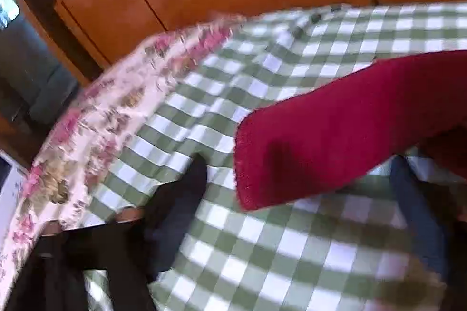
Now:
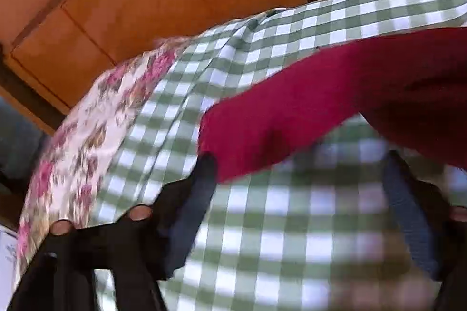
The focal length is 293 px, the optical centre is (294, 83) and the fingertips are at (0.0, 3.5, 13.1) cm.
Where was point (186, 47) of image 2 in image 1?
[243, 27]
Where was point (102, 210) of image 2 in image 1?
[121, 170]
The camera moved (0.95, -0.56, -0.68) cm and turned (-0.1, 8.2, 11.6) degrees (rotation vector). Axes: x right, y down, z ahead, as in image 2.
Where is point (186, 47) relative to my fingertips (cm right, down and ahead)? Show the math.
Same point in image 1: (243, 27)
Lens distortion: small
With the camera's turn undone = (243, 27) rotated by (0.1, -8.2, -11.6) degrees = (188, 40)
Disparity in y = 40 − 47 = -7 px, too small to triangulate
Depth by eye ≈ 33.7 cm
Right of the camera ≈ -13.2 cm
Down from the camera ≈ -4.3 cm
Offset = (right, down, depth) − fingertips = (-13.2, -4.3, 33.7) − (0.0, 3.5, 13.1) = (-13.2, -7.8, 20.6) cm
If I closed now, would that point be between the fingertips? no
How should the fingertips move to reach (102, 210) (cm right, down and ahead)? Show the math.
Same point in image 1: (121, 170)
Lens distortion: too large to triangulate
Depth by eye ≈ 22.2 cm
Right of the camera ≈ -18.9 cm
Down from the camera ≈ 12.5 cm
Offset = (right, down, depth) − fingertips = (-18.9, 12.5, 22.2) − (0.0, 3.5, 13.1) = (-18.9, 9.0, 9.1) cm
If I closed now, would that point be between the fingertips? no
